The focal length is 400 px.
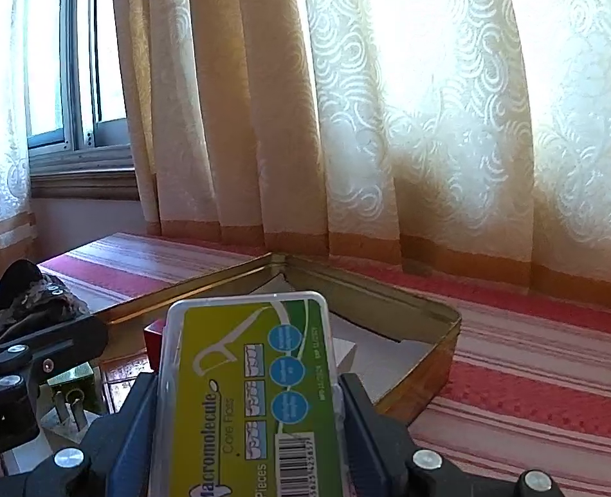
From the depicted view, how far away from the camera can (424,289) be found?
1.428 feet

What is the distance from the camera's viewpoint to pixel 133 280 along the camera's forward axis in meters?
0.448

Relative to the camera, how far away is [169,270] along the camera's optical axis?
48.0 centimetres

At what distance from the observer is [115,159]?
75.0 cm

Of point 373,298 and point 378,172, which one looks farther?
point 378,172

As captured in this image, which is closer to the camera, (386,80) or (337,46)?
(337,46)

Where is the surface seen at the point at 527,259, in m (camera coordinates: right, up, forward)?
(0.258, -0.007, 0.406)

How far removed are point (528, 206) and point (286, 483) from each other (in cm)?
40.4

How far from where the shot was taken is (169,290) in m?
0.302

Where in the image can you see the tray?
[428, 345]

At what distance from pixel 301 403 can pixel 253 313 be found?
3.2 cm

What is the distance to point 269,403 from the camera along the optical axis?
98mm

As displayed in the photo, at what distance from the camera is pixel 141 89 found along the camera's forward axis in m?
0.549

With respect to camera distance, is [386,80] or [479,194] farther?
[386,80]

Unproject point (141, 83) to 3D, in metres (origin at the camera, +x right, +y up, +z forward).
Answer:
(-0.247, 0.266, 0.546)

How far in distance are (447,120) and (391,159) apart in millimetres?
82

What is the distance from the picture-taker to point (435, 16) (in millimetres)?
364

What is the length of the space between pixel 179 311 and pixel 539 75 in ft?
1.411
